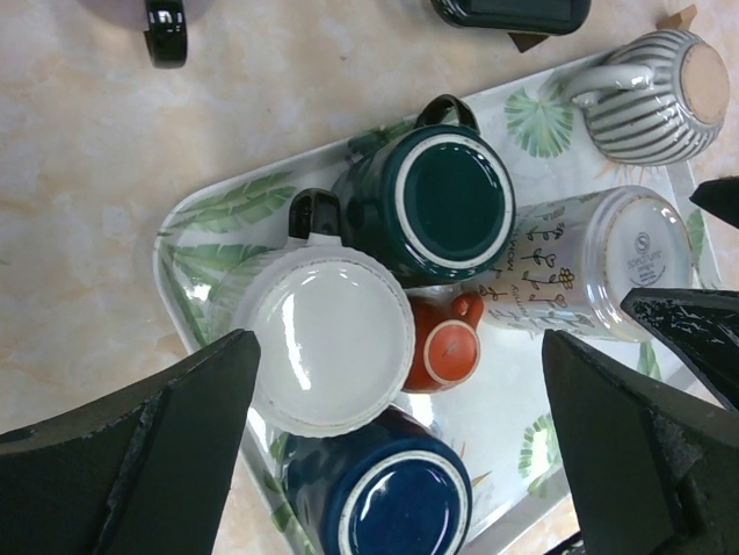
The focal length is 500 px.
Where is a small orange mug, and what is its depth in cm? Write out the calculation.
Location: (446, 354)
Edge pixels: (440, 390), (446, 304)
Apparent size = √((446 - 440)² + (390 - 304)²) = 86 px
Real size ≈ 5.1 cm
Depth = focal length · real size / apparent size = 500 · 5.1 / 86 = 29.7 cm
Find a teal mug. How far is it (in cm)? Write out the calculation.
Location: (425, 192)
Edge pixels: (383, 146), (483, 271)
Apparent size = √((483 - 383)² + (271 - 146)²) = 160 px
Real size ≈ 8.2 cm
Depth = focal length · real size / apparent size = 500 · 8.2 / 160 = 25.6 cm
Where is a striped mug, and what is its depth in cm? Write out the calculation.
Location: (651, 98)
Edge pixels: (623, 46), (691, 156)
Apparent size = √((691 - 623)² + (156 - 46)²) = 129 px
Real size ≈ 9.8 cm
Depth = focal length · real size / apparent size = 500 · 9.8 / 129 = 38.0 cm
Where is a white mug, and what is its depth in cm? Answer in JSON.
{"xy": [309, 295], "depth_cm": 21.1}
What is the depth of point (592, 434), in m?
0.111
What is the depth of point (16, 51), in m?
0.249
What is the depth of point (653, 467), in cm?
8.5
